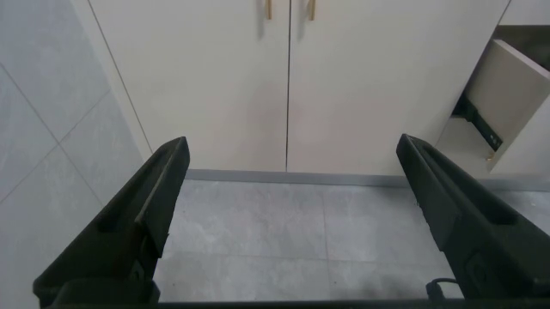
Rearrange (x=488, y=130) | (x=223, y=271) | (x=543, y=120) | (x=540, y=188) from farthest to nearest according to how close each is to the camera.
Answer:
1. (x=540, y=188)
2. (x=223, y=271)
3. (x=488, y=130)
4. (x=543, y=120)

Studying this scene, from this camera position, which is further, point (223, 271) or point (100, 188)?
point (223, 271)

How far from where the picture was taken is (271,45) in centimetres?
60.9

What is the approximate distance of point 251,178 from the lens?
0.999m

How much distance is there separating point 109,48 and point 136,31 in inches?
3.29

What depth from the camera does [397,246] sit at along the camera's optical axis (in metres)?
0.817

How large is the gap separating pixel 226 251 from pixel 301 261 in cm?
22.0

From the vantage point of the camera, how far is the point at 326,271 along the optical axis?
77.2 cm

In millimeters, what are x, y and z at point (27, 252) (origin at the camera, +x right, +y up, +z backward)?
(-440, -167, -489)

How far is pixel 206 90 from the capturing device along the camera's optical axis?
0.694 meters

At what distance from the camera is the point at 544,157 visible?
54.8 cm

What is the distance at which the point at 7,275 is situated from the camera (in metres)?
0.457

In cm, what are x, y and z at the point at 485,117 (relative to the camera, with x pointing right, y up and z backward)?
(46.1, 9.1, -60.2)

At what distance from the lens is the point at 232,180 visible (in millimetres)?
1007

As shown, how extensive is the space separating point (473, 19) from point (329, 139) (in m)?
0.409

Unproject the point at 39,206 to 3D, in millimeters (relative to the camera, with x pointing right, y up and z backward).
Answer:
(-434, -88, -507)

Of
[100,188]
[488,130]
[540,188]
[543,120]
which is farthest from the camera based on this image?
[540,188]

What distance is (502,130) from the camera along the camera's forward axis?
0.552 m

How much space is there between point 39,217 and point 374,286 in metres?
0.775

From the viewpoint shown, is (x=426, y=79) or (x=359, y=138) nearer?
(x=426, y=79)

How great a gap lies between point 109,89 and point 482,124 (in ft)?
2.900

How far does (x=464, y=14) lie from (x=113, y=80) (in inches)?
31.05

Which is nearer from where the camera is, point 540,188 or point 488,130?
point 488,130
